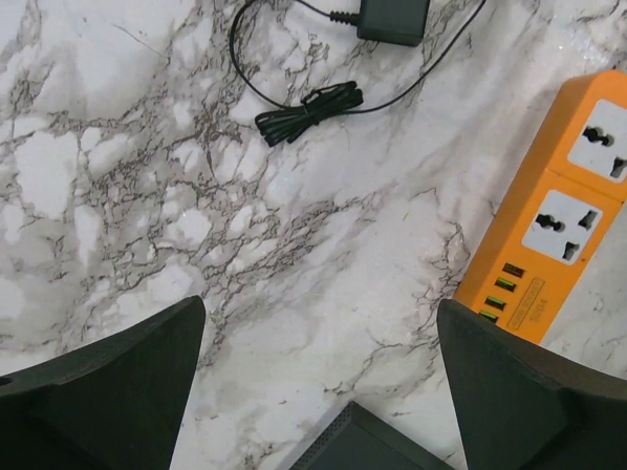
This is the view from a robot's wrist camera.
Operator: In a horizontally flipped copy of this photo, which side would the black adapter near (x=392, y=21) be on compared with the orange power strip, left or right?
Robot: Right.
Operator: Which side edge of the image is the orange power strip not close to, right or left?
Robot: Left.
